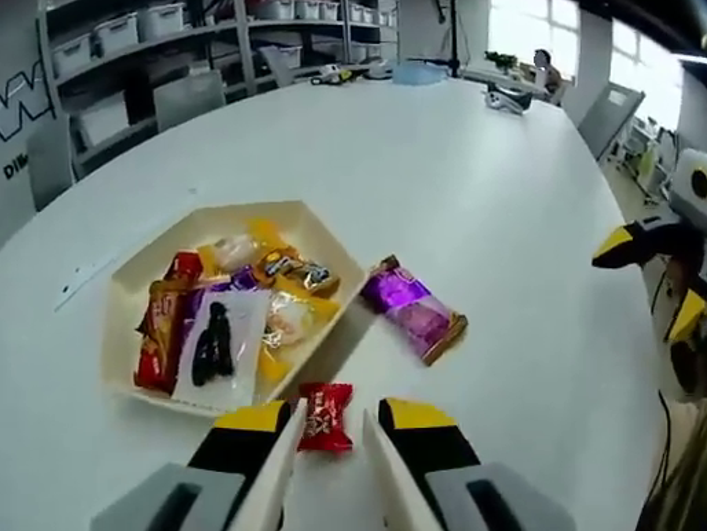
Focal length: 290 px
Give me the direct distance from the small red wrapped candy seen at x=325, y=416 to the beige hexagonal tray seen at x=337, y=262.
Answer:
about 110 millimetres
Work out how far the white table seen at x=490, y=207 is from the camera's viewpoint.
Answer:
about 314 millimetres
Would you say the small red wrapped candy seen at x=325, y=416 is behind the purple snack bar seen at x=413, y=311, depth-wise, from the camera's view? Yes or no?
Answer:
no
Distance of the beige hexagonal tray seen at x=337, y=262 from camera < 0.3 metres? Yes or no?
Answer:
yes
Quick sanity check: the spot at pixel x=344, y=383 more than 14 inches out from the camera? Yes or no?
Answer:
no
